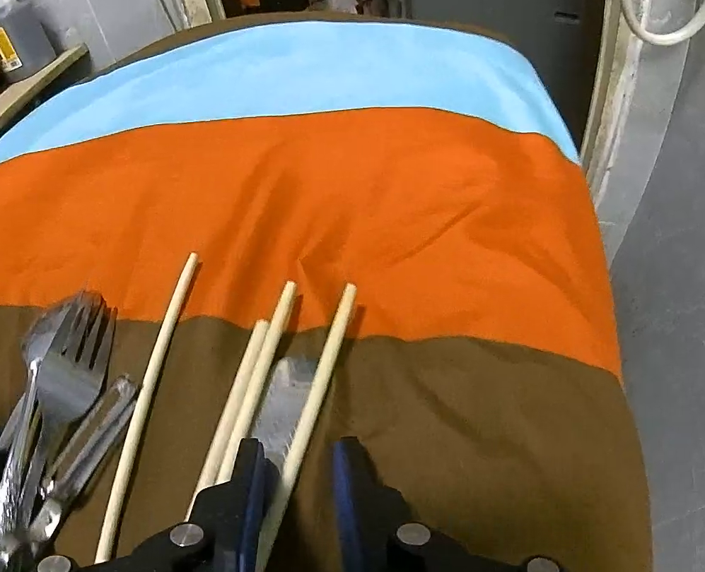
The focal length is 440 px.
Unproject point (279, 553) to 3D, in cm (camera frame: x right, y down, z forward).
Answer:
(-1.9, 7.6, 10.5)

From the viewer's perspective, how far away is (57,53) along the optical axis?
606 mm

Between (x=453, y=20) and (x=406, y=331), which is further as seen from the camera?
(x=453, y=20)

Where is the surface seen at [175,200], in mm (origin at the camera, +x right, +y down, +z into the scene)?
(-91, -47, 210)

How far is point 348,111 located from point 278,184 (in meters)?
0.08

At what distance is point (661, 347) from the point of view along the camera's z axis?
0.69m

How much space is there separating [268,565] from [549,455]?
0.310 feet

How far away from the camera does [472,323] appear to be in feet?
0.52

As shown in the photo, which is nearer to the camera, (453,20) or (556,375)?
(556,375)

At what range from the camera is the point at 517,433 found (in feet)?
0.42

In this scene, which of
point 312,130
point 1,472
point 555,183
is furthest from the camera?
point 312,130

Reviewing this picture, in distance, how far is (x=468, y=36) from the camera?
12.78 inches

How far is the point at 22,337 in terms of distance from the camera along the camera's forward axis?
165 mm

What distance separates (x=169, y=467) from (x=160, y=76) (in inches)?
12.74

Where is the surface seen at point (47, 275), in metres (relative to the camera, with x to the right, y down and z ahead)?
(-0.161, -0.011, 0.190)

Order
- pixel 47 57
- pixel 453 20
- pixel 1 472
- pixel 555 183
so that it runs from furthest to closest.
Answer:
1. pixel 453 20
2. pixel 47 57
3. pixel 555 183
4. pixel 1 472

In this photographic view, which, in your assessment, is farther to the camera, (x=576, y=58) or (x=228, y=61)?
(x=576, y=58)

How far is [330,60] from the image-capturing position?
29.4cm

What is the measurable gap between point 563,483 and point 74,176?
1.022 feet

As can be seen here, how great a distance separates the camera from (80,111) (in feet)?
1.00

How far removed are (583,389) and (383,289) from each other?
86 millimetres

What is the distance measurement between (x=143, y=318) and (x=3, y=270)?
0.13 m

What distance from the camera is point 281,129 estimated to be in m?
0.24
